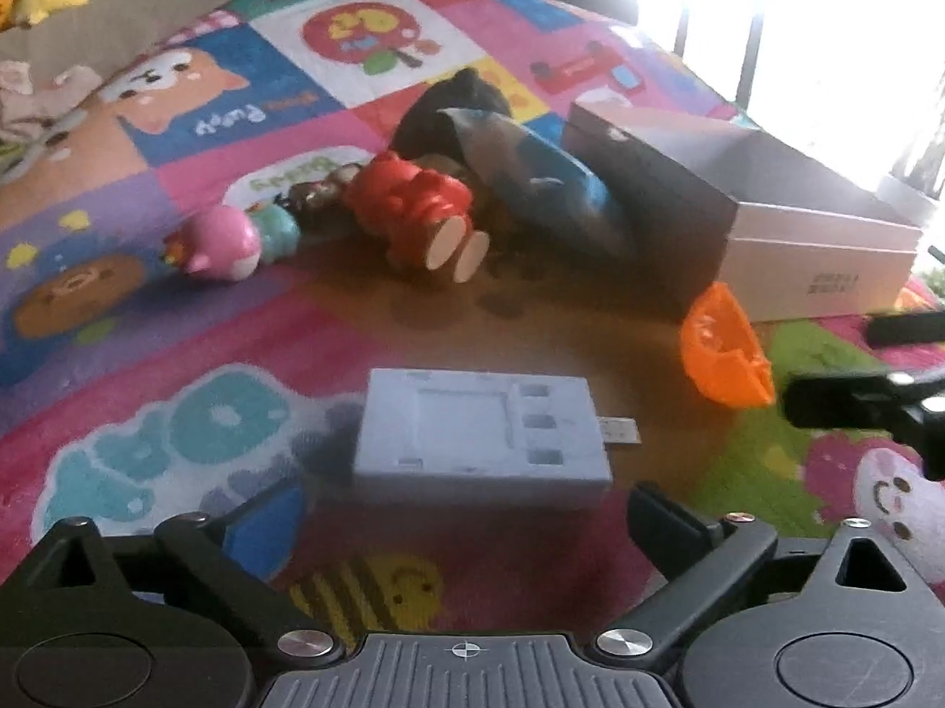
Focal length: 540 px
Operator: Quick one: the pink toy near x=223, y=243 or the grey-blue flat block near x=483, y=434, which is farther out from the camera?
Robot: The pink toy
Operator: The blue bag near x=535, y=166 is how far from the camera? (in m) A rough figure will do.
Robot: Approximately 0.27 m
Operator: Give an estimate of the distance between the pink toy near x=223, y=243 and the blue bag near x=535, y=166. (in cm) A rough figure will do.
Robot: Approximately 16 cm
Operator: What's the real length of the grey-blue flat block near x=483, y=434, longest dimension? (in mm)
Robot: Approximately 76 mm
